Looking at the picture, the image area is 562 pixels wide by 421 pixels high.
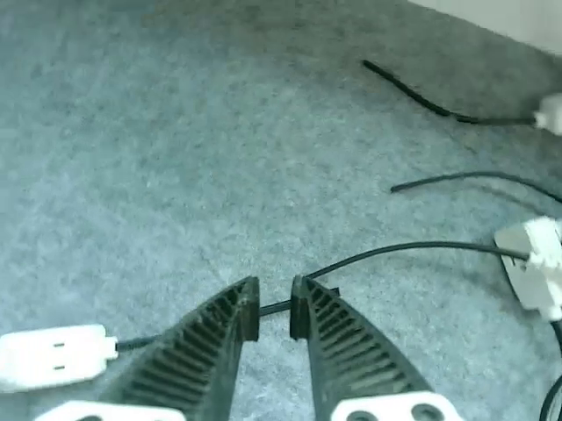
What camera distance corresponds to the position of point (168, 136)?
27.6cm

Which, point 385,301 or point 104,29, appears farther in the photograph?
point 104,29

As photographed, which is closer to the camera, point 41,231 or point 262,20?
point 41,231

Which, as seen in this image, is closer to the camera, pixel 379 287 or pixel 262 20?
pixel 379 287

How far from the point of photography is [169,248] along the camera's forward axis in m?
0.250

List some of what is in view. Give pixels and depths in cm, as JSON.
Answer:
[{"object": "socket", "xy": [53, 355], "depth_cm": 21.2}, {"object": "white plug", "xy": [535, 258], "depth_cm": 22.9}]

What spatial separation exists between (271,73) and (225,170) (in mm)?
85

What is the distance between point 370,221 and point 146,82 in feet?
0.622

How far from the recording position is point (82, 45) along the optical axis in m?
0.300

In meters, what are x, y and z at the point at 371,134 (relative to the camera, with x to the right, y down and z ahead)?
(0.057, -0.055, 0.281)

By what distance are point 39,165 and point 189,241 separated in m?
0.116

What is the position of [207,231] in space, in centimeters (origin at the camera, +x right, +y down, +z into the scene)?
(-5.4, 1.3, 25.5)

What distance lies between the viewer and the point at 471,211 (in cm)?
26.6

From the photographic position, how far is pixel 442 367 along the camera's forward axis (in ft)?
0.773

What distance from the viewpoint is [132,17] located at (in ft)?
1.015

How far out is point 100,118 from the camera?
0.279 m

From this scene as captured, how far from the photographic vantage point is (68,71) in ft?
0.956

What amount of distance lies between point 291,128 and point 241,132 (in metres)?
0.035
